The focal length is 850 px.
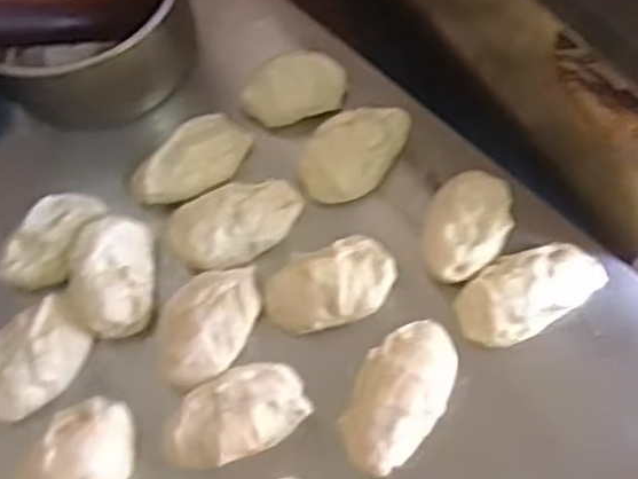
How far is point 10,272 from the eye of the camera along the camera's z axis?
65.6cm

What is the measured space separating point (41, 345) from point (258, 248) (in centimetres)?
17.1

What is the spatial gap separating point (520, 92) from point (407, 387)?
10.03 inches

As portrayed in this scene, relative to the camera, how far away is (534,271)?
61.3cm

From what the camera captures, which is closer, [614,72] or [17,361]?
[614,72]

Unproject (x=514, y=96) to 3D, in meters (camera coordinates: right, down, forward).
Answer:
(0.159, -0.116, 0.681)

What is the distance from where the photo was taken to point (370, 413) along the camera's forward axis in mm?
586

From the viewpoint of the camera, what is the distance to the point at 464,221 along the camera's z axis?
0.64m

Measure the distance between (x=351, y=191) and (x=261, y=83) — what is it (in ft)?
0.40

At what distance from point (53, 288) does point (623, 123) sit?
437 mm

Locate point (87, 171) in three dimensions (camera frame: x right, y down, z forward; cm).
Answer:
(-20.9, -6.2, 77.9)

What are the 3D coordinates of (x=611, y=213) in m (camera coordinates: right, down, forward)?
(0.222, -0.020, 0.639)

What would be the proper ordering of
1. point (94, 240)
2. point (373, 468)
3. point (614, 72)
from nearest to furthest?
point (614, 72) < point (373, 468) < point (94, 240)

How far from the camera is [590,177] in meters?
0.64

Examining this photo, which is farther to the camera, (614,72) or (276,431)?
(276,431)

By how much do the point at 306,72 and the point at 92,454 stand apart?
1.088 feet

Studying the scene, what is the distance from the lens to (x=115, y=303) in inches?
25.04

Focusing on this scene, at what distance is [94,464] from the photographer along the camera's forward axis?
600mm

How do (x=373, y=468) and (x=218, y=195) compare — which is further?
(x=218, y=195)

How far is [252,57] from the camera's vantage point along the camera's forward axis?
829 mm

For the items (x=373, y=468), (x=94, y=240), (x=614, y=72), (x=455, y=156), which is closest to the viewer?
(x=614, y=72)

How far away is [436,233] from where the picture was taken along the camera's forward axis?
2.080 feet

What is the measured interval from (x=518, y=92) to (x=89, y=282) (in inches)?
14.24
